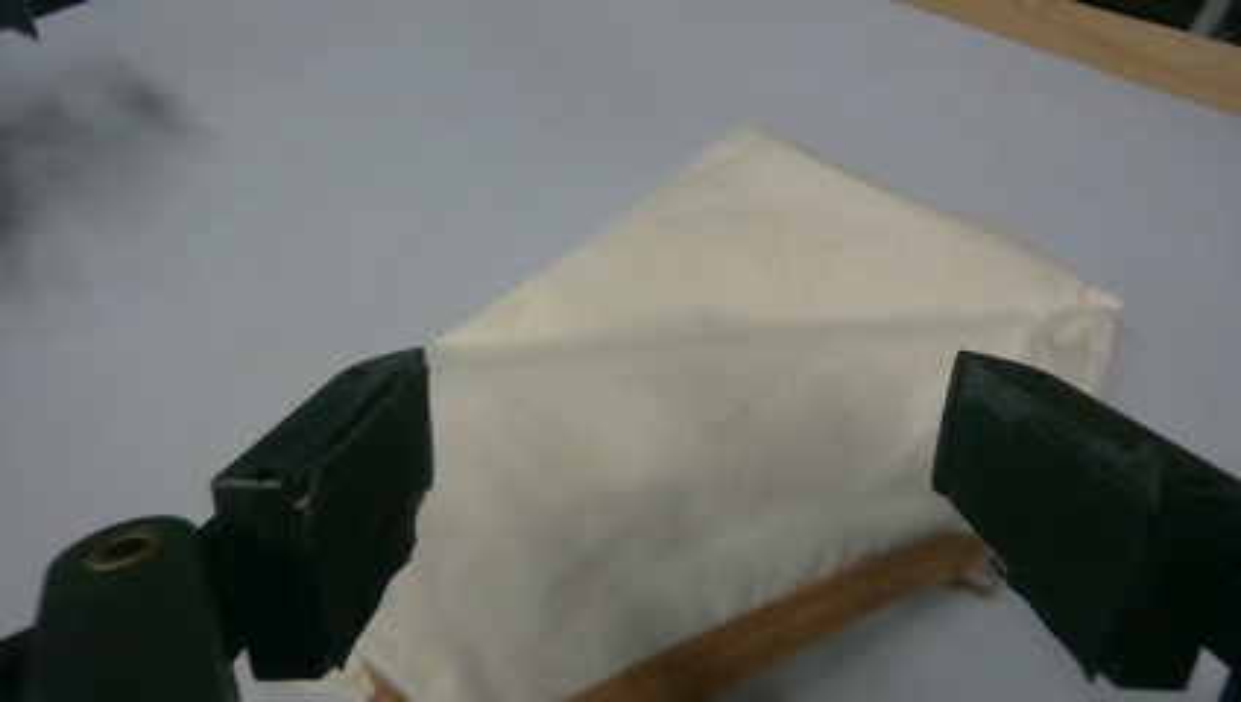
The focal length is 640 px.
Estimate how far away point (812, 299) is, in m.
0.211
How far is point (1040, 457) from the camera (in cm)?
7.5
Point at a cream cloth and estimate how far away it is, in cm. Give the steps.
Pixel: (686, 396)
Edge pixels: (373, 663), (986, 228)
Apparent size = sqrt((986 - 373)^2 + (663 - 228)^2) = 752 px
Physical size: about 23.5 cm
Distance from the camera = focal length * physical size / apparent size = 640 * 23.5 / 752 = 20.0 cm
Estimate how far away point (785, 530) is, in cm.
16.6
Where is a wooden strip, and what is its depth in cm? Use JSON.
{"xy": [1186, 65], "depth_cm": 31.0}
